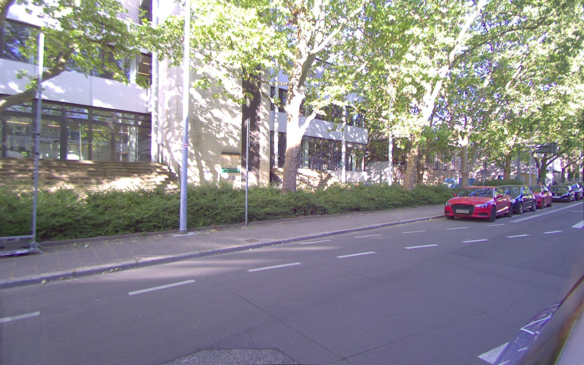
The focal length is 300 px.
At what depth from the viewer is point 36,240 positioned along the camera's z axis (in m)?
6.17

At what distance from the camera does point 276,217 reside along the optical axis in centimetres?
1032

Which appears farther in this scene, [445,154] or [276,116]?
[445,154]

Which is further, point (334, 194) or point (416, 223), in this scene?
point (334, 194)

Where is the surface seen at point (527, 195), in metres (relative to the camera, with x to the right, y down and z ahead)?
(12.50, 0.84, 15.78)

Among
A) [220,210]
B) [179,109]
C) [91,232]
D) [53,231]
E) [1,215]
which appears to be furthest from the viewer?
[179,109]

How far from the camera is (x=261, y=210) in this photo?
992 centimetres

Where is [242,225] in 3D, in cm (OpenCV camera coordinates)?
(-140, 138, 927)

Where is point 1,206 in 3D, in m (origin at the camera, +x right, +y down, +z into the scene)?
(-6.00, 0.55, 6.32)

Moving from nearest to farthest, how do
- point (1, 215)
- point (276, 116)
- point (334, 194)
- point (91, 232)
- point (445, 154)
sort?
point (1, 215), point (91, 232), point (334, 194), point (276, 116), point (445, 154)

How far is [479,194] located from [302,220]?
313 inches

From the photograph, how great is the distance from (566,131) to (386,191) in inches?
1204

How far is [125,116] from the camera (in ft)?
70.9

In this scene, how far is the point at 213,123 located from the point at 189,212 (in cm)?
956

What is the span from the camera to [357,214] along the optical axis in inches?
497

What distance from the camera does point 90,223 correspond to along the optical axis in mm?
7003

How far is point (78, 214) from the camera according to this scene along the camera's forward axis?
701cm

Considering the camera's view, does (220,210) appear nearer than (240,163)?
Yes

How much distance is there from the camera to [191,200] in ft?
30.6

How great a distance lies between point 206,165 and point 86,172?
5760mm

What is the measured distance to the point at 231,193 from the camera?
10.5 m

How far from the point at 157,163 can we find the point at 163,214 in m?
9.02

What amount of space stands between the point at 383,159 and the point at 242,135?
97.2 feet
